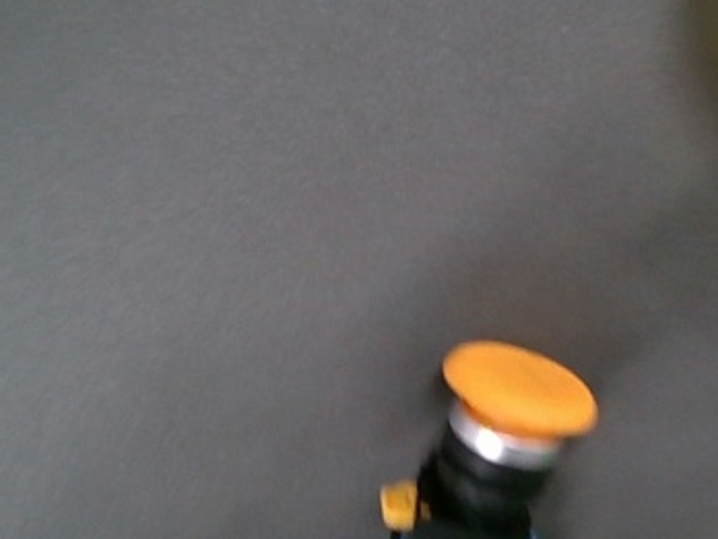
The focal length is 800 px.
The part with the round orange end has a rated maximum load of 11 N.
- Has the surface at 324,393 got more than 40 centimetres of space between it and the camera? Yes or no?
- no
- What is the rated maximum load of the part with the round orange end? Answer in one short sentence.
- Its rated maximum load is 11 N.
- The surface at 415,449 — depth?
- 22.0 centimetres
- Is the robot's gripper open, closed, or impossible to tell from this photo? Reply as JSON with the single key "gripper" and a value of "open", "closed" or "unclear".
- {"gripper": "unclear"}
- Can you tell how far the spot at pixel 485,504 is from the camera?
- 19.6 centimetres
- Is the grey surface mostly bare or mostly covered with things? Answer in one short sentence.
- The grey surface is mostly bare.
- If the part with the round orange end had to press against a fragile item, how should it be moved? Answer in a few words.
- Slowly, with gentle pressure.
